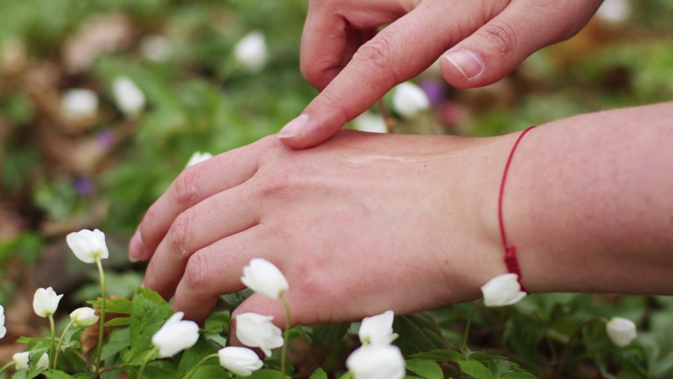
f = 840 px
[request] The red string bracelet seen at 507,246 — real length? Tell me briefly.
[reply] I'd say 2.2 inches.
